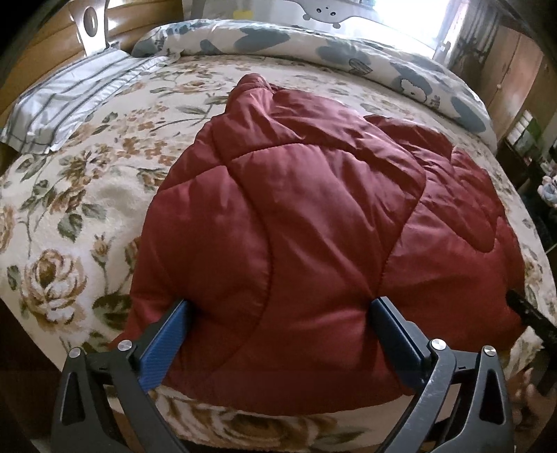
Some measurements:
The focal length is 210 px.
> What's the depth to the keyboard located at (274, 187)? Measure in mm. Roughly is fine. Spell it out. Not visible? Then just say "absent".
absent
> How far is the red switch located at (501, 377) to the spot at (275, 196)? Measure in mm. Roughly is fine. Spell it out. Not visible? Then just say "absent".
absent
> How far is the spot at (314, 84) from me, looking through this camera? Measure in mm. Roughly is fine. Spell it out.
five hundred fifty-four millimetres
> I want to know how far the red quilted jacket located at (313, 227) is from the camera. Measure in mm. Roughly is fine. Spell it out. Not visible? Then just say "absent".
one hundred sixteen millimetres
